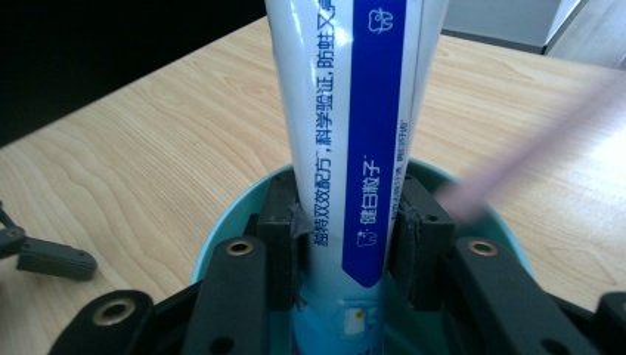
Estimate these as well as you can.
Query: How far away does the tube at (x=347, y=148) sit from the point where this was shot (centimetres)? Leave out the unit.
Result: 7.2
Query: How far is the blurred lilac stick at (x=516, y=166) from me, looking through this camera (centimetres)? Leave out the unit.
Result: 22.5
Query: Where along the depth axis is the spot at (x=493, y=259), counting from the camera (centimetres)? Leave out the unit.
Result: 6.6
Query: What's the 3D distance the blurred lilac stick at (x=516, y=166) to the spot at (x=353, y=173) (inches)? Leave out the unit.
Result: 8.0
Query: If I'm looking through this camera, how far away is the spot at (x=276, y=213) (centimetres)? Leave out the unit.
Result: 7.6
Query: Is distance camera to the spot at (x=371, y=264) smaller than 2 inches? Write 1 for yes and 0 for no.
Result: 0
